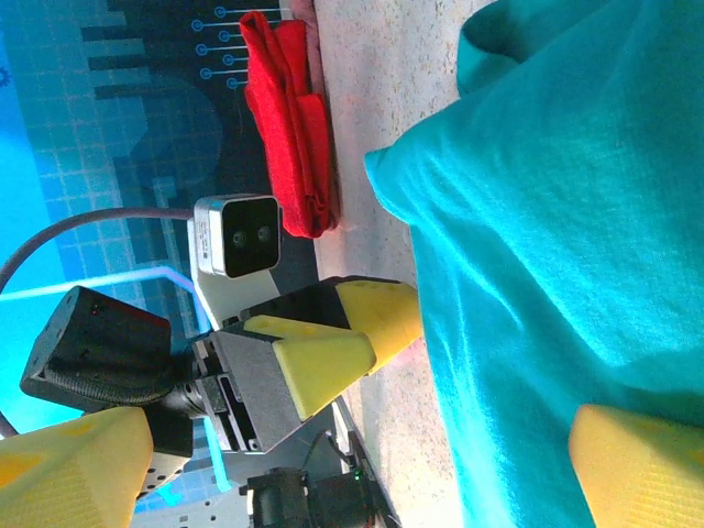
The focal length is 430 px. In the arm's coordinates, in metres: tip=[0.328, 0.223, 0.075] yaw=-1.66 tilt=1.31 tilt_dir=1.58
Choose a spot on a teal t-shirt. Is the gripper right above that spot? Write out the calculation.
Teal t-shirt: pixel (550, 220)
Going straight down, the gripper lands at: (538, 387)
Gap right in the picture ≈ -0.006 m (as if seen from straight overhead; perspective puts the point's pixel right of the landing spot)
Gap up in the picture ≈ 0.042 m
Picture right, in the arm's axes = (cos(yaw), sin(yaw)) = (cos(-1.66), sin(-1.66)) = (-0.089, -0.996)
Picture up, in the arm's axes = (-sin(yaw), cos(yaw)) = (0.996, -0.089)
Move = gap right · picture right + gap up · picture up = -0.006 · (-0.089, -0.996) + 0.042 · (0.996, -0.089) = (0.042, 0.002) m
New position = tip + move = (0.328, 0.223) + (0.042, 0.002) = (0.370, 0.225) m
Distance to move = √(0.042² + 0.002²) = 0.042 m
Lined up (within 0.02 m)? 0.042 ≥ 0.02, so no
